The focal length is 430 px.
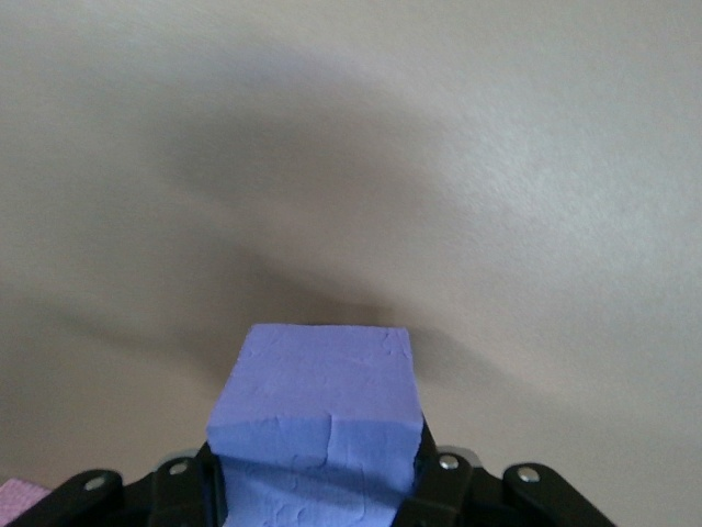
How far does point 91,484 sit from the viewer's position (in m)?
0.102

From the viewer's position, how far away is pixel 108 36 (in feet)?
0.559

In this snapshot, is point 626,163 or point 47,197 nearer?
point 626,163

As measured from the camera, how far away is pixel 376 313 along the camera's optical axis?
19.0 cm

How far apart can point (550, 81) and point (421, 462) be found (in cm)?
14.2

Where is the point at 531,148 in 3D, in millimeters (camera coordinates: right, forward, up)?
(70, 166, 46)

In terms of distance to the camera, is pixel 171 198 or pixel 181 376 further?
pixel 181 376

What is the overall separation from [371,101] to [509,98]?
5.3 centimetres

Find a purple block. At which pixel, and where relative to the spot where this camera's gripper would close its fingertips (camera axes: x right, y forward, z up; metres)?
(318, 413), offset (0.001, -0.048, 0.019)

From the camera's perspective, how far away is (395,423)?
0.375 feet

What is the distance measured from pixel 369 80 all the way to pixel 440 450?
135mm

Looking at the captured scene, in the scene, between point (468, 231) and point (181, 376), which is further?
point (181, 376)

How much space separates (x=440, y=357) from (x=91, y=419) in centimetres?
18.4

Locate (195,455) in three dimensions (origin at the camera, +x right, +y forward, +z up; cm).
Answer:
(-4.5, 12.0, -5.4)

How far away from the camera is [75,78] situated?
0.176 meters

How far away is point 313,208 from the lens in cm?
18.1

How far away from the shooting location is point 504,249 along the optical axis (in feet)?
0.581

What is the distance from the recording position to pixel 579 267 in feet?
0.577
